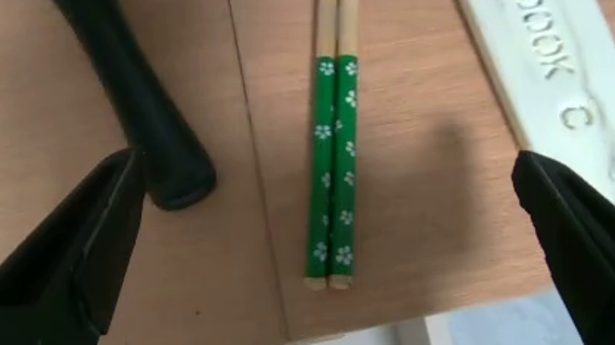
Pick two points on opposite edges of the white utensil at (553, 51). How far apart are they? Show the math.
True size ≈ 4.5 cm
Edge pixels: (490, 78), (608, 28)
Size in pixels = sqrt((608 - 490)^2 + (78 - 28)^2) = 128 px
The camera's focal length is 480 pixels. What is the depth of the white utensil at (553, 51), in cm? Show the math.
Distance = focal length * true size / size in pixels = 480 * 4.5 / 128 = 16.9 cm
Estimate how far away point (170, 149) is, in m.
0.154
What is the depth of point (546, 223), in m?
0.108
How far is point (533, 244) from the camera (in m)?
0.152
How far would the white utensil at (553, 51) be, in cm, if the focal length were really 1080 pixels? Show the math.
Distance = focal length * true size / size in pixels = 1080 * 4.5 / 128 = 38.0 cm
